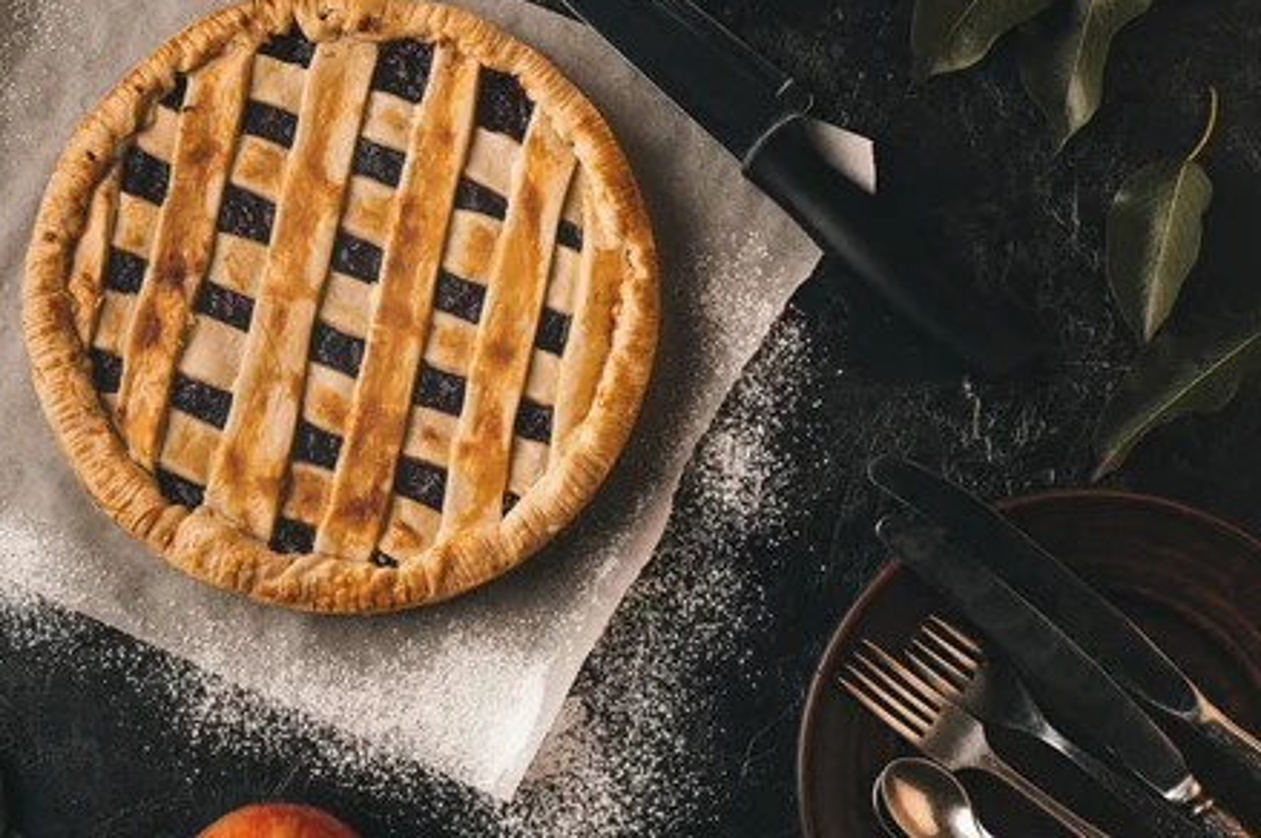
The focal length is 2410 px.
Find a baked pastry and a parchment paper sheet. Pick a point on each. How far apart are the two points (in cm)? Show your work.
Baked pastry: pixel (340, 299), depth ~ 87.5 cm
Parchment paper sheet: pixel (12, 460), depth ~ 89.6 cm
Gap across the image ~ 13.6 cm
Depth gap = 89.6 - 87.5 = 2.1 cm
Distance = sqrt(gap across the image**2 + depth gap**2) = sqrt(13.6**2 + 2.1**2) = 13.8 cm
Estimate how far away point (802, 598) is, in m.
0.878
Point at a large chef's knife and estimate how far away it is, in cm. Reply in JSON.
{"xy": [736, 113], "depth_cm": 86.6}
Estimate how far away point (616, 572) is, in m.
0.879
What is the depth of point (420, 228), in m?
0.873
